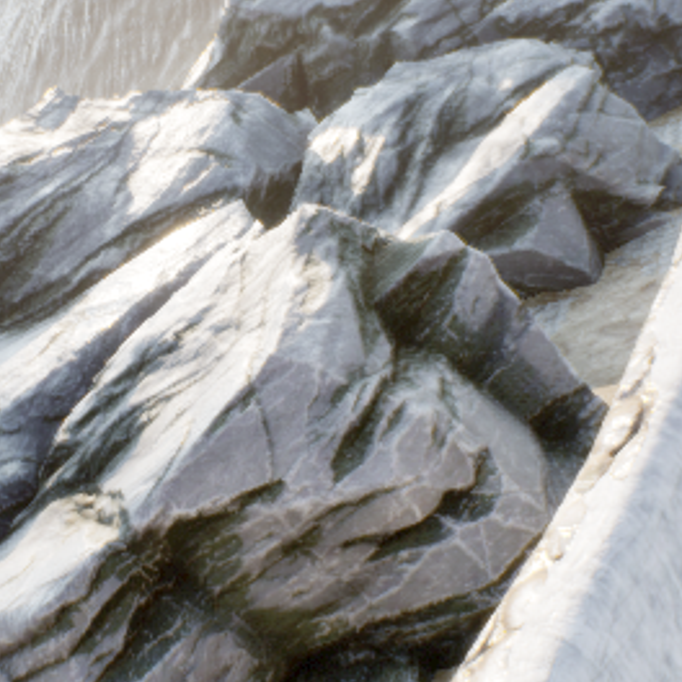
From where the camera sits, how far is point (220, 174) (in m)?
15.1

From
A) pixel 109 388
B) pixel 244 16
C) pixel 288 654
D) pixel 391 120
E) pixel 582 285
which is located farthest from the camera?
pixel 244 16

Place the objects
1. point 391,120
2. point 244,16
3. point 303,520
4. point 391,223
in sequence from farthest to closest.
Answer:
point 244,16 > point 391,120 > point 391,223 > point 303,520

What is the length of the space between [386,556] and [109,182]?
38.4 ft

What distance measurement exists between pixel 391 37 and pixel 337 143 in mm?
5022

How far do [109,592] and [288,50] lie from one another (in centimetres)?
1878

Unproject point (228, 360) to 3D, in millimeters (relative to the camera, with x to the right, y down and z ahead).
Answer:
(-1157, 176, 8291)

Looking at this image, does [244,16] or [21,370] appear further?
[244,16]

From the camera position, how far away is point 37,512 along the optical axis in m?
9.60

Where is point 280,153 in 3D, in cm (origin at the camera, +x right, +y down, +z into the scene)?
(-128, -384, 1667)

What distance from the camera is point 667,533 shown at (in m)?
4.04

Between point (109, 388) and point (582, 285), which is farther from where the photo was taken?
point (582, 285)

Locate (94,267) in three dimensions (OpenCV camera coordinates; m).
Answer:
(-4.56, -1.36, 14.67)

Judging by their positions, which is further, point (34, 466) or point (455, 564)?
point (34, 466)

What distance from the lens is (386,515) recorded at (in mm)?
7128

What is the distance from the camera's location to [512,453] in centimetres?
810

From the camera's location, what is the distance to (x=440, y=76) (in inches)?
671

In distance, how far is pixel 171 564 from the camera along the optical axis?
740cm

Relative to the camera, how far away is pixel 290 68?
22098 millimetres

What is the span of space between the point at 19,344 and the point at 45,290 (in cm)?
214

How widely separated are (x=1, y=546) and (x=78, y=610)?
3.37 meters

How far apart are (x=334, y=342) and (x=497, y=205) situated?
643 cm

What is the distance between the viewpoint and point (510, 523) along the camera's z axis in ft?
24.6
